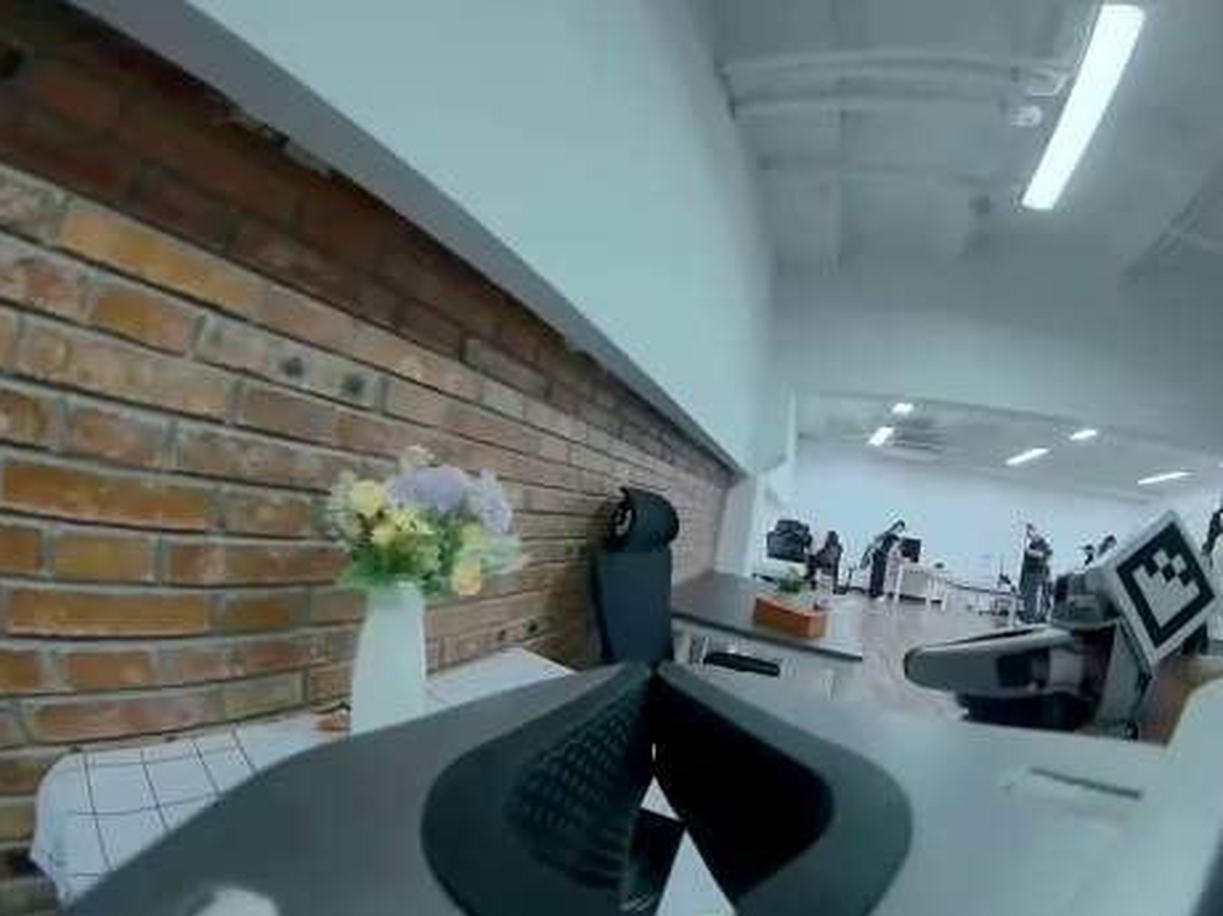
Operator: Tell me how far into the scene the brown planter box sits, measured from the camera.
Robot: 134.8 centimetres, roughly.
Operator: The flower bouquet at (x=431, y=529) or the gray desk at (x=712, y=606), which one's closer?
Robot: The flower bouquet is in front.
